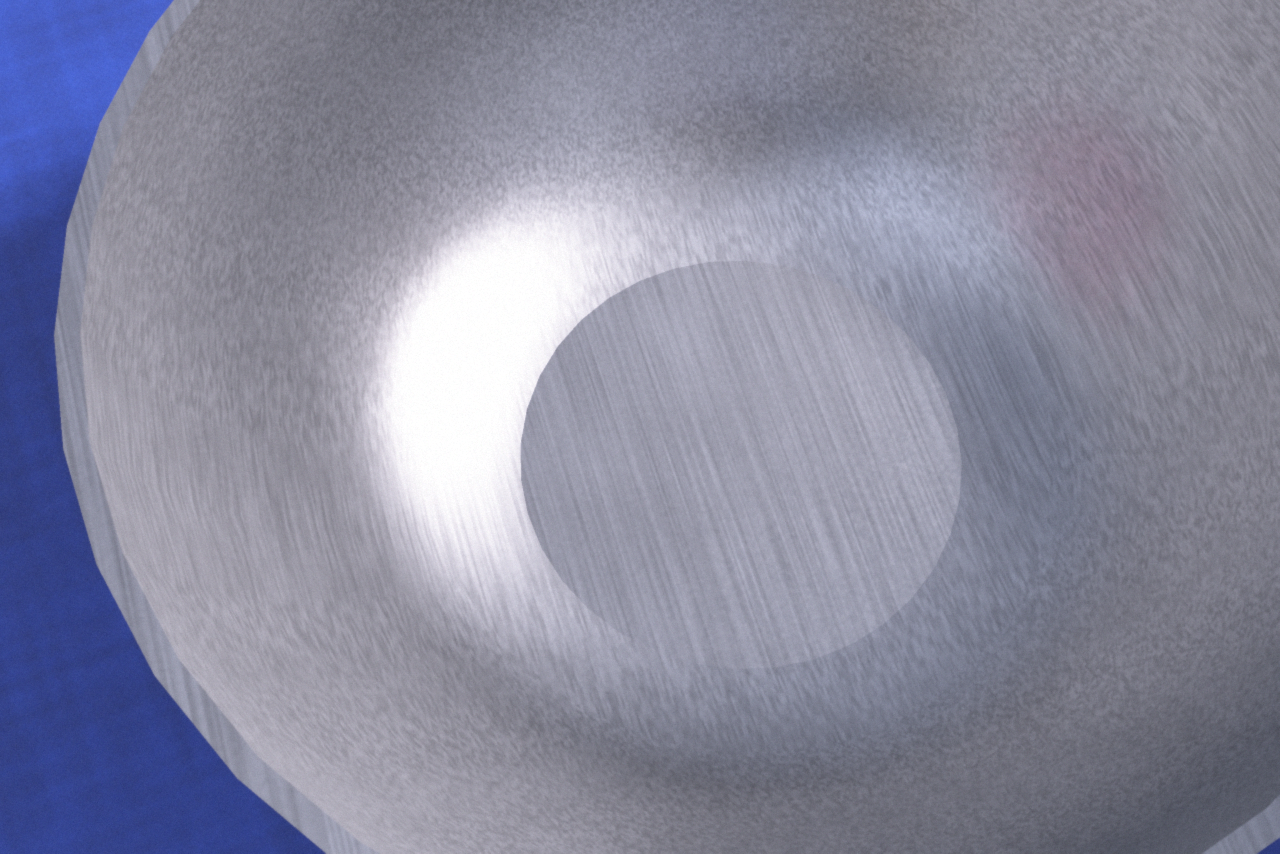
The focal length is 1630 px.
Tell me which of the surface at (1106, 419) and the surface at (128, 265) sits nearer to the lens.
It's the surface at (128, 265).
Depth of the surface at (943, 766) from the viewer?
Its depth is about 22.2 centimetres.
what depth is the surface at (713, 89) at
About 26.3 centimetres from the camera.
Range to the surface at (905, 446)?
The camera is 25.2 centimetres from the surface at (905, 446).
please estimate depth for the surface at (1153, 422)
Approximately 23.9 centimetres.
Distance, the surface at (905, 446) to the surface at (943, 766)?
Estimated: 5.3 centimetres.
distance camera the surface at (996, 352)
Looks like 25.6 centimetres.
